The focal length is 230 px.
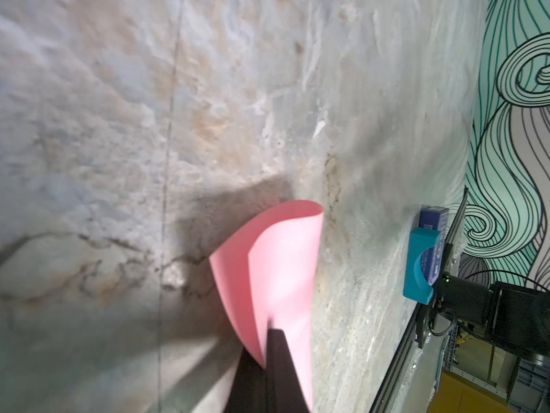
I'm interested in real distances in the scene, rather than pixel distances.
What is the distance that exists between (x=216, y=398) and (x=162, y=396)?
0.026 metres

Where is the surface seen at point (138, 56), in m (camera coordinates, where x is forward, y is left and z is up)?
(0.057, 0.034, 0.035)

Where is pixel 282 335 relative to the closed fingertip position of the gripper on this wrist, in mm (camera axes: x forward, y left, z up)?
(-7, -7, 6)

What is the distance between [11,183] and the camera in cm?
4.4

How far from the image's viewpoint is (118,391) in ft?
0.210

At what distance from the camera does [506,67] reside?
18.73 inches

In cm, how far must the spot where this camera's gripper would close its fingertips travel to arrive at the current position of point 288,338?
2.4

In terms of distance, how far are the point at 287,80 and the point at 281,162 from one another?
0.031m

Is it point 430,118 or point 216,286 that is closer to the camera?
point 216,286

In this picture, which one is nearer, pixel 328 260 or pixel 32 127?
pixel 32 127

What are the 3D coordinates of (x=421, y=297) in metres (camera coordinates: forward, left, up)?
(0.270, -0.167, -0.097)

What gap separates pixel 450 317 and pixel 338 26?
0.454m

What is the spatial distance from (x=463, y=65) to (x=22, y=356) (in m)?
0.495

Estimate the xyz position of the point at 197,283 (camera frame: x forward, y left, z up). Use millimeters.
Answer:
(78, 27, -25)

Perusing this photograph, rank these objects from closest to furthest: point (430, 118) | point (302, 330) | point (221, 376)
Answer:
1. point (221, 376)
2. point (302, 330)
3. point (430, 118)

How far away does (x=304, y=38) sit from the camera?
100 mm

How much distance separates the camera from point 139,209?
0.062 m

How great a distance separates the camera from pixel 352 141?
5.57 inches

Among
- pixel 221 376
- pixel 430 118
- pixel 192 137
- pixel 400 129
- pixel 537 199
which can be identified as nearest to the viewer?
pixel 192 137

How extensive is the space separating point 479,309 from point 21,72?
49.7cm

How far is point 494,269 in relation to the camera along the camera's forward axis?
0.651 m

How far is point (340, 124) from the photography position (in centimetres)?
13.0

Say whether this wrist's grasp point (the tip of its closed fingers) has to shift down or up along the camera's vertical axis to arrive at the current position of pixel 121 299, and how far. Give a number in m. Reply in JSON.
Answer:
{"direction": "up", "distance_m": 0.028}

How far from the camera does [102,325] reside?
0.059 m

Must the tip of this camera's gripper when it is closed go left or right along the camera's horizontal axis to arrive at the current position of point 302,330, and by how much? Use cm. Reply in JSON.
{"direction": "right", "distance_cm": 1.9}

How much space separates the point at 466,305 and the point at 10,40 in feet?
1.648

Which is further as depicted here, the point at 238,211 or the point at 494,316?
the point at 494,316
